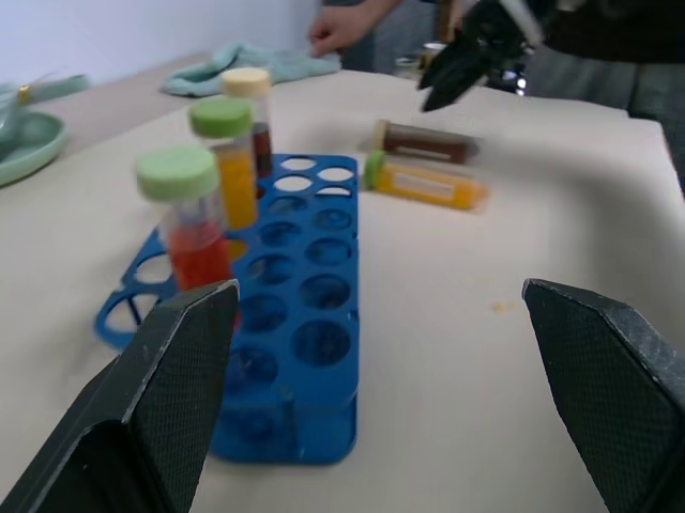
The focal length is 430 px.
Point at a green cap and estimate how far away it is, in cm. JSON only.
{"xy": [182, 173], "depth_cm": 17.4}
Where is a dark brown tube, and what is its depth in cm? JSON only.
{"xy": [396, 139], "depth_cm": 44.6}
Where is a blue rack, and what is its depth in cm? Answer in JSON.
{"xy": [289, 408], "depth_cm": 17.2}
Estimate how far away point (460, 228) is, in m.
0.344
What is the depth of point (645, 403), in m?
0.060
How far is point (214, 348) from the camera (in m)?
0.085
